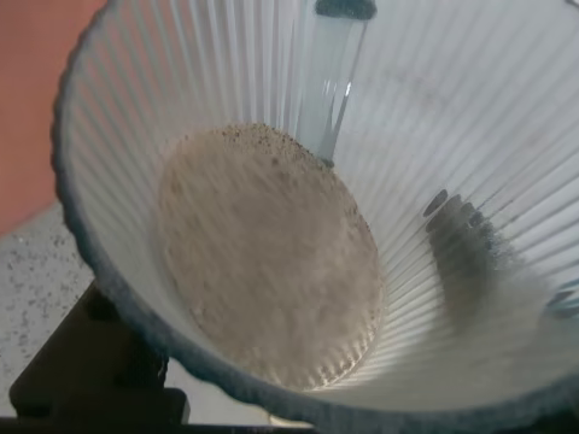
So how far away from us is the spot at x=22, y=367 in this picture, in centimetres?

20.6

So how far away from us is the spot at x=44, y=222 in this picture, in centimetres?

18.9

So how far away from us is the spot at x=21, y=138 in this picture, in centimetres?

10.7

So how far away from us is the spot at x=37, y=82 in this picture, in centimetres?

11.3

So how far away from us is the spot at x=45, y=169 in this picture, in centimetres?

10.7

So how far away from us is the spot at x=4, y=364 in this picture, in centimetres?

19.5

